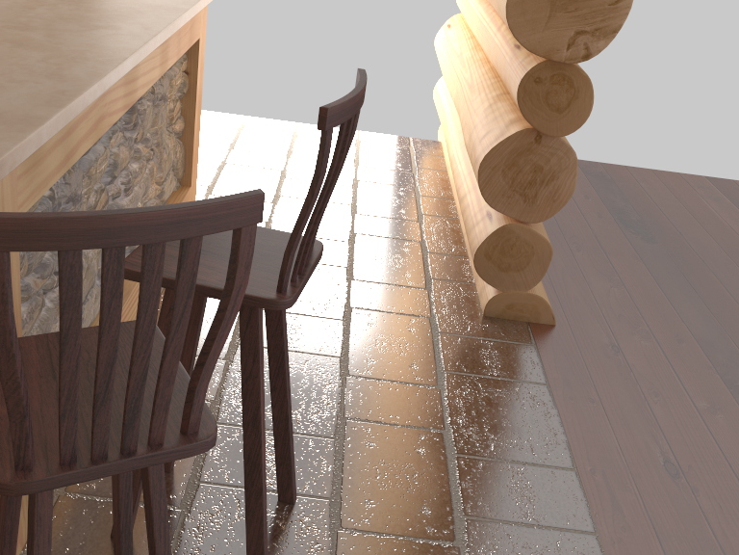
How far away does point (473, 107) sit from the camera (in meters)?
4.10

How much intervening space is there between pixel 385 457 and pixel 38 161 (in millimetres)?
1497

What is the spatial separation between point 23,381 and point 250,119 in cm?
501

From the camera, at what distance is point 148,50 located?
232 centimetres

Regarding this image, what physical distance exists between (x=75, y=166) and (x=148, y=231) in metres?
1.41

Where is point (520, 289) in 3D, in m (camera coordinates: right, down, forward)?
(0.66, 0.05, 3.81)

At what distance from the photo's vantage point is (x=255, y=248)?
2.16 m

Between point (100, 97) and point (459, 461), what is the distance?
1638 millimetres

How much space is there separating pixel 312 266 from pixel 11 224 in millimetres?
1102

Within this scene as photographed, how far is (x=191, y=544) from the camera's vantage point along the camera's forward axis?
2389 millimetres

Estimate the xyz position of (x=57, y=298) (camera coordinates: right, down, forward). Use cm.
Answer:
(-92, 6, 247)

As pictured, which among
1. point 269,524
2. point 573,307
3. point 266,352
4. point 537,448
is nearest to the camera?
point 269,524

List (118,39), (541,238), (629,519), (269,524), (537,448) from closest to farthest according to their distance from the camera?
(118,39) < (269,524) < (629,519) < (537,448) < (541,238)

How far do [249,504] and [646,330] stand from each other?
2349mm

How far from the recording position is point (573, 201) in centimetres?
541

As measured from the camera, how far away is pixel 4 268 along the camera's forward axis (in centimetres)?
109

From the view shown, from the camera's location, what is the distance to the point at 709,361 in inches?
149

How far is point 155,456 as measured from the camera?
4.63 ft

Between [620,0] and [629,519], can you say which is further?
[620,0]

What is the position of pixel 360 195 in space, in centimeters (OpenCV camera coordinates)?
(-5, -48, 500)

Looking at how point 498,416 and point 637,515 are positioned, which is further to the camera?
point 498,416

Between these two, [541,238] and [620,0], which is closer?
[620,0]

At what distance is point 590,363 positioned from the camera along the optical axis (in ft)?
11.9
